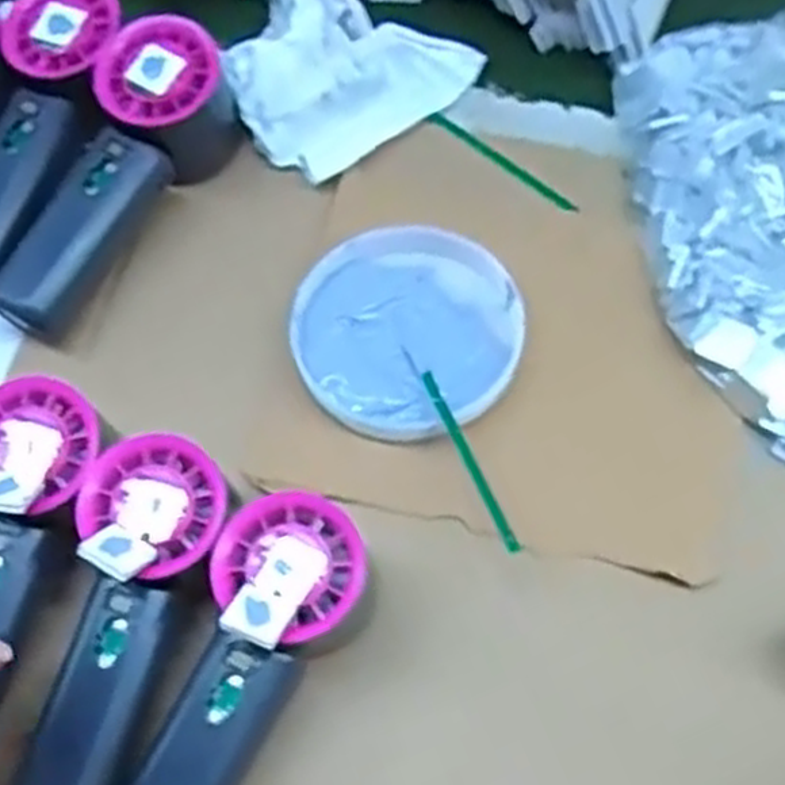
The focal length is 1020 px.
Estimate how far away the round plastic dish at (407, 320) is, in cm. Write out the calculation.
Edges: (288, 334), (526, 334)
Physical size: about 10.6 cm
Size in the image = 526 - 288 = 238 px
Depth = focal length * physical size / size in the image = 1020 * 10.6 / 238 = 45.4 cm
